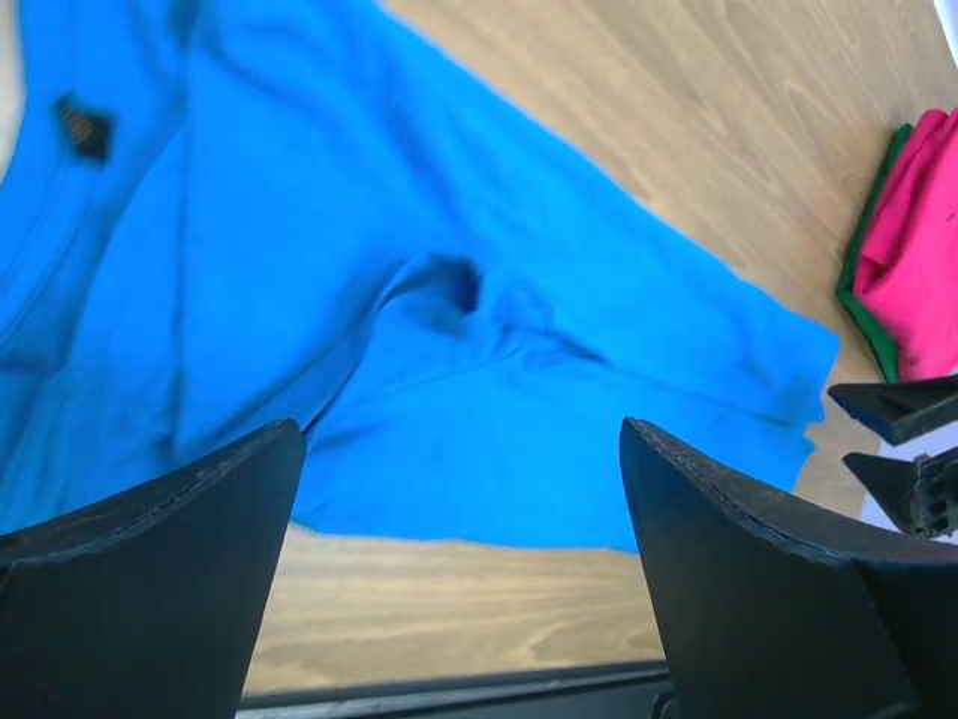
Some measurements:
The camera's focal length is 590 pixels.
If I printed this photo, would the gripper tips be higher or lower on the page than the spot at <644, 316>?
lower
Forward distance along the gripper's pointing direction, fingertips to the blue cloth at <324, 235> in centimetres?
roughly 11.3 centimetres
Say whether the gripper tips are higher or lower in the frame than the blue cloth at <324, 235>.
lower
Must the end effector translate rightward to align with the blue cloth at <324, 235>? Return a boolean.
false
